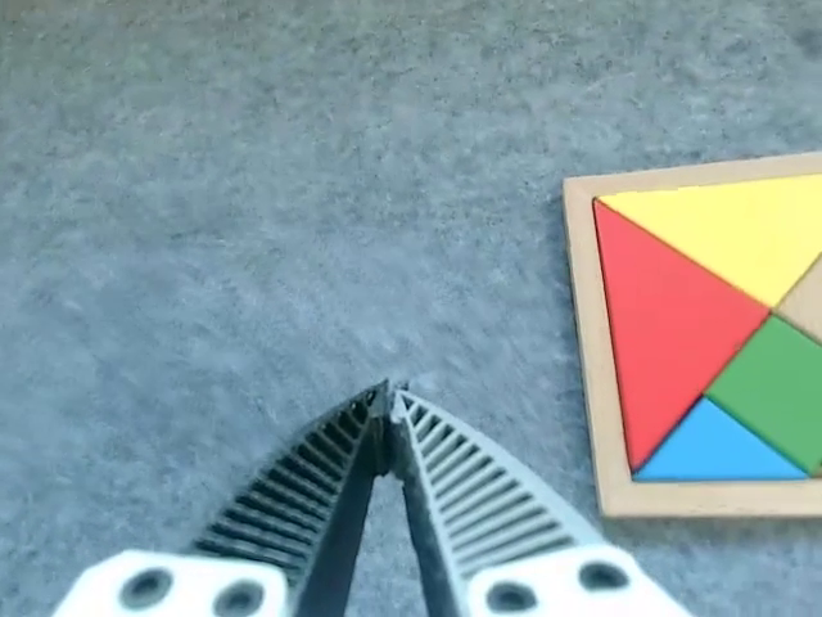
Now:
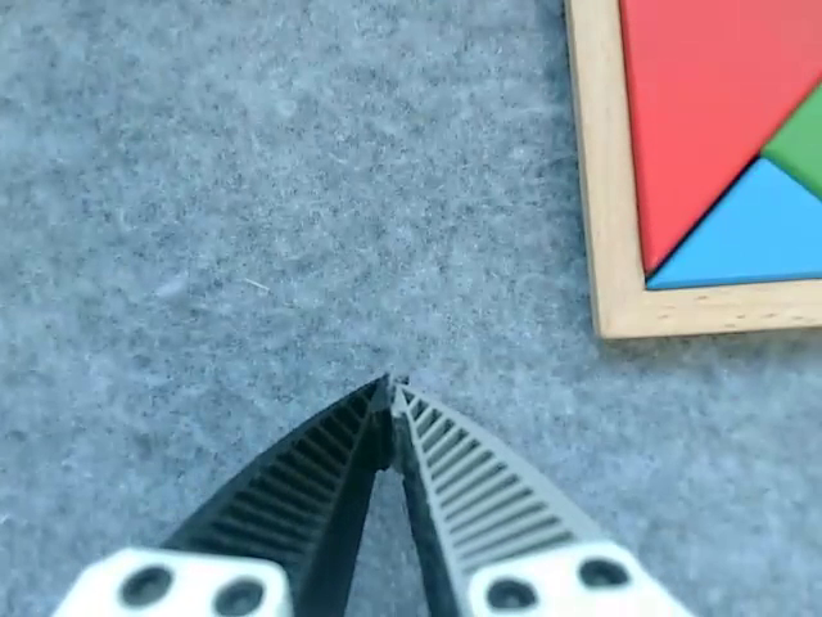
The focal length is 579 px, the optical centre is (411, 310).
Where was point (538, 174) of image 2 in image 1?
[557, 398]
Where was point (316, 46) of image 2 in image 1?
[413, 309]
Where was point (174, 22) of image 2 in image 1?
[323, 290]
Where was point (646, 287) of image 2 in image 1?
[632, 480]
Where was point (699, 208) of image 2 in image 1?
[664, 428]
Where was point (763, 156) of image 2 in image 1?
[705, 396]
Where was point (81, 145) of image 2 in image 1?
[253, 362]
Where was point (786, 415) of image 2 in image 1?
[744, 585]
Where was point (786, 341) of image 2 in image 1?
[739, 527]
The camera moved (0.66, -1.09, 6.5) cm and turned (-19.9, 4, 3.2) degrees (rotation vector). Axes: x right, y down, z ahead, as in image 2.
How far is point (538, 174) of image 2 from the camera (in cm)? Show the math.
Match in image 1: (557, 398)
Lens distortion: small
Without the rotation = (557, 398) rotated by (19.9, -4, -3.2) degrees = (515, 188)
Shift in x = 515 - 538 = -23 px
Pixels from centre = 515 - 411 = 104 px
Depth = (focal length · move right - pixels from centre · move ahead) / shift = (579 · 0.66 - 104 · 6.5) / (-23) = (382.14 - 676) / (-23) = -293.86 / (-23) = 12.8 cm
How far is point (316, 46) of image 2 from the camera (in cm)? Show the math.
Match in image 1: (413, 309)
Lens distortion: small
Without the rotation = (413, 309) rotated by (19.9, -4, -3.2) degrees = (365, 100)
Shift in y = 100 - 46 = 54 px
Pixels from centre = 100 - 310 = -210 px
Depth = (focal length · move down - pixels from centre · move ahead) / shift = (579 · (-1.09) - (-210) · 6.5) / 54 = (-631.11 - (-1365)) / 54 = 733.89 / 54 = 13.6 cm
